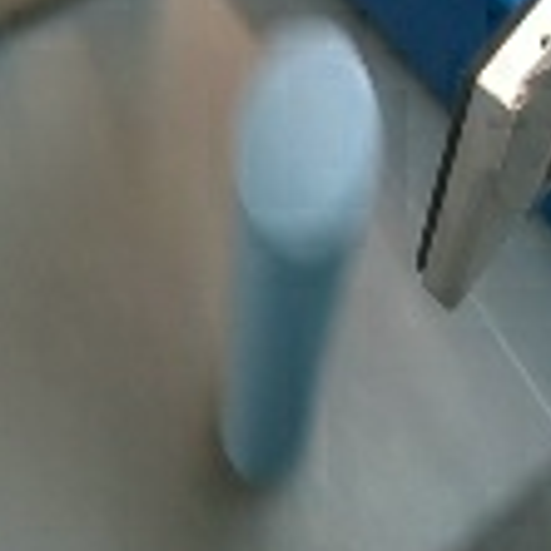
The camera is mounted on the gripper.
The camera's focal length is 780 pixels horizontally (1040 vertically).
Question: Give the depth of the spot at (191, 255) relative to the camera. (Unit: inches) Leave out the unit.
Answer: 10.3

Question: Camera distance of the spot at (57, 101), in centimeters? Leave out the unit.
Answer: 28.1

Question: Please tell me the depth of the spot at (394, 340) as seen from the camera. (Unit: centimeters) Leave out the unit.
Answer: 25.5

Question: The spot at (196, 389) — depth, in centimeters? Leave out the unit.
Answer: 24.2

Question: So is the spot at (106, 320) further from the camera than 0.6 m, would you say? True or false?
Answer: False.

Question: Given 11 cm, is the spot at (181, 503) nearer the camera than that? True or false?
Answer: False.

